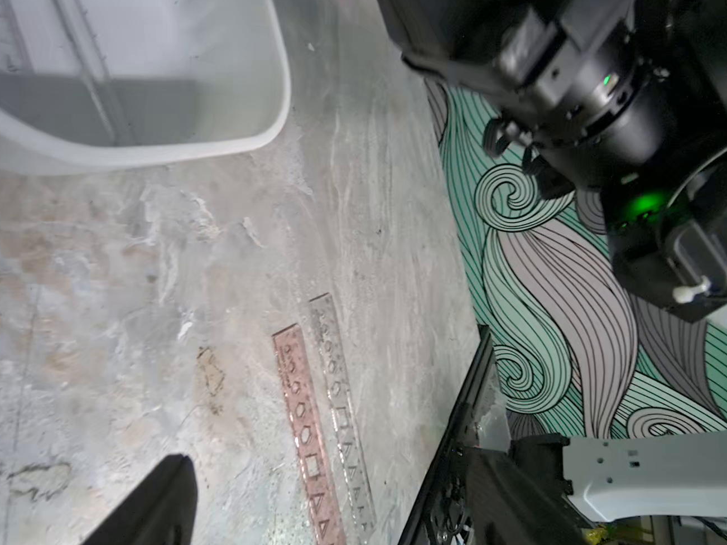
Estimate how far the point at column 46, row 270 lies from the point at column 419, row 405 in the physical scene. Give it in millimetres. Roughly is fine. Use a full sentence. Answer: Taking depth into account, the point at column 419, row 405 and the point at column 46, row 270 are 404 millimeters apart.
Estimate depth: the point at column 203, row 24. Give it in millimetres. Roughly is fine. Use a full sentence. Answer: The depth of the point at column 203, row 24 is 216 millimeters.
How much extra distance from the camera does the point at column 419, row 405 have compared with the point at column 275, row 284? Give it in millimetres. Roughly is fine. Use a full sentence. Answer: The depth offset of the point at column 419, row 405 relative to the point at column 275, row 284 is 190 millimeters.
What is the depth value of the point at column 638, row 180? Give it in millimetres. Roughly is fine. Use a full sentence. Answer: The point at column 638, row 180 sits 202 millimeters from the camera.
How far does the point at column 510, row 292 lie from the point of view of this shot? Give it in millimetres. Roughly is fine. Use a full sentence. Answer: The point at column 510, row 292 is at a depth of 744 millimeters.
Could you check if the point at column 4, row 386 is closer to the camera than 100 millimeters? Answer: nope
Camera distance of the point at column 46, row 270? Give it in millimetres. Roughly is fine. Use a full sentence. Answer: The distance between the lens and the point at column 46, row 270 is 155 millimeters.
